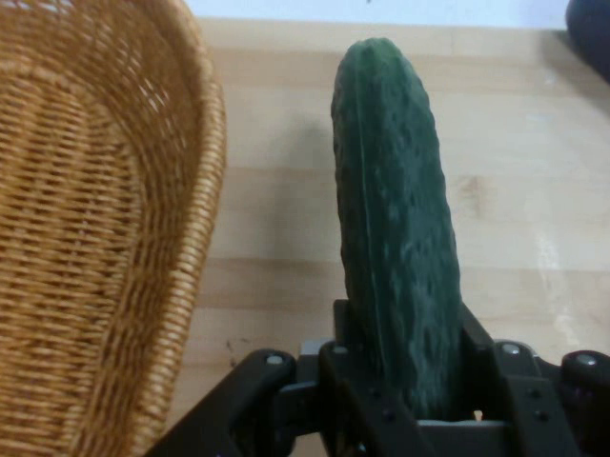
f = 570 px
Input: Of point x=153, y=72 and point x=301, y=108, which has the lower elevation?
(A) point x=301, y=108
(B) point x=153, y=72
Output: (A) point x=301, y=108
